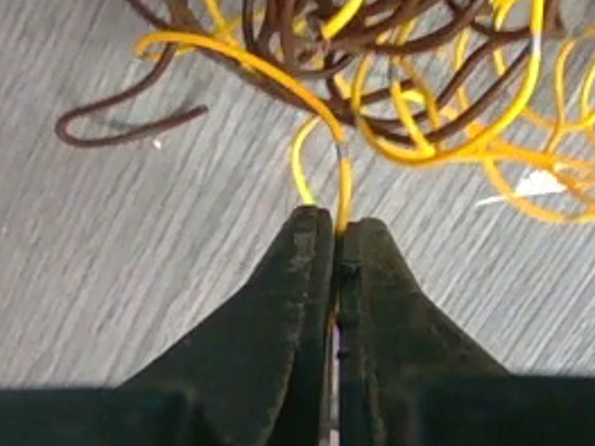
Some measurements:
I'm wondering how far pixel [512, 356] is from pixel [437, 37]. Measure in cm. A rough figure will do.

10 cm

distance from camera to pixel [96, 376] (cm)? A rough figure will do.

23 cm

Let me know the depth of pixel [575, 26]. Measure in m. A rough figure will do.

0.19 m

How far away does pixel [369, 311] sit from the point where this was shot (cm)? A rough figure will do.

10 cm

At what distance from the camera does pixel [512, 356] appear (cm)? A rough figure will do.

24 cm

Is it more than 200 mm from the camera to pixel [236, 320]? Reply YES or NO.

NO

